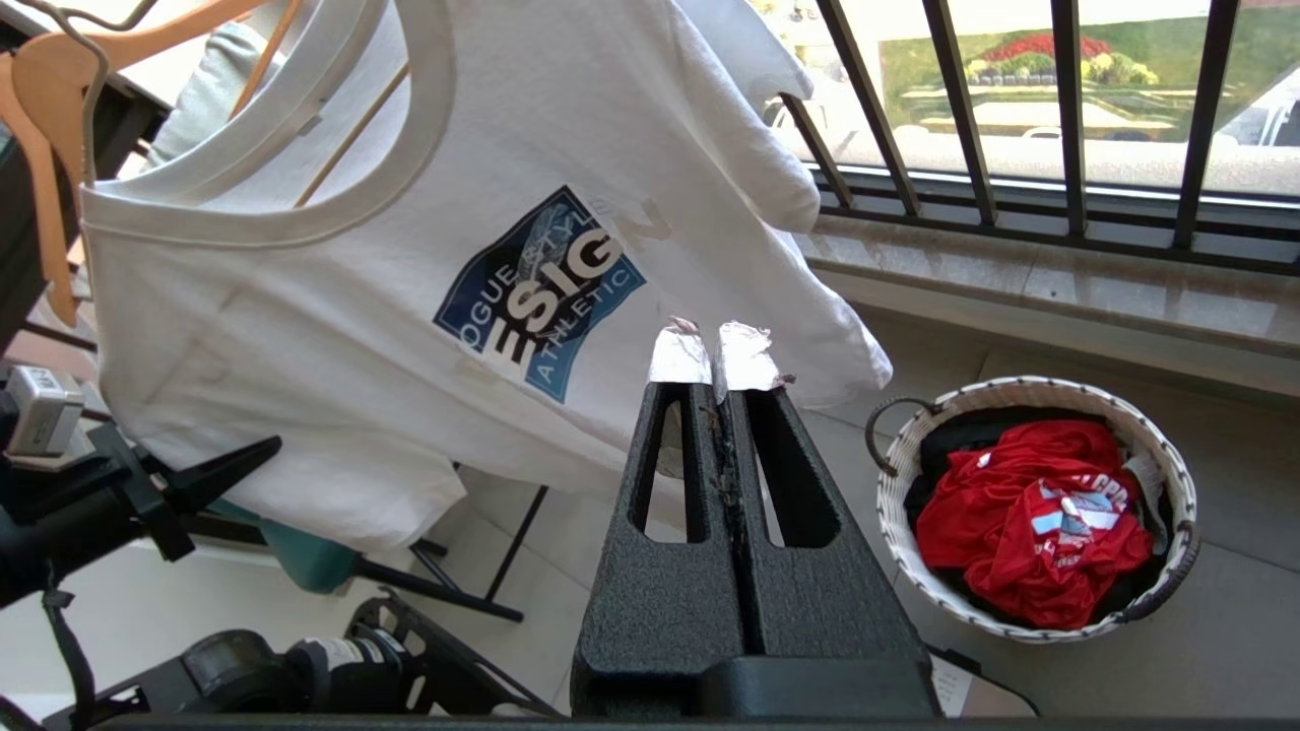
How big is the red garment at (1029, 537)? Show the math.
Real size ~ 27.7 cm
Edge pixels: (991, 603), (1098, 423)
Apparent size = sqrt((1098 - 991)**2 + (603 - 423)**2) = 209 px
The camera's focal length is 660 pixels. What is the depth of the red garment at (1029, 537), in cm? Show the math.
Distance from the camera = focal length * real size / apparent size = 660 * 27.7 / 209 = 87.5 cm
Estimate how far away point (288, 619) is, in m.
1.684
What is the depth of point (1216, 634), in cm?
97.2
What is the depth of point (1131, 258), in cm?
95.8
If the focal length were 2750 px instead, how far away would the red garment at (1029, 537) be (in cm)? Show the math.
Distance from the camera = focal length * real size / apparent size = 2750 * 27.7 / 209 = 364.5 cm
